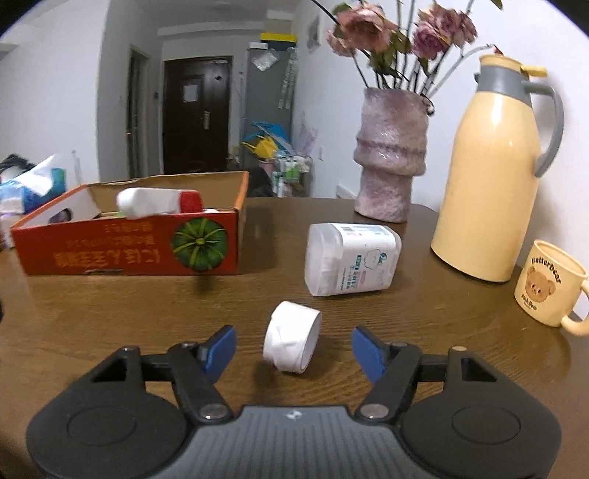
> Farther one, the small white tape roll or the red cardboard box?
the red cardboard box
> how far away is the white plastic jar from the camera in this shot
Measure in millimetres.
~242 mm
> What's the length of the vector from the small white tape roll at (293, 341) to the red cardboard box at (129, 251)? Measure in millimetres.
~209 mm
> The cream thermos — depth? Measure in millimetres.
~254 mm
> I need the actual distance from the red cap at (191, 201) to the white plastic jar at (352, 259), not the on-screen one. Measure in millimetres.
~226 mm
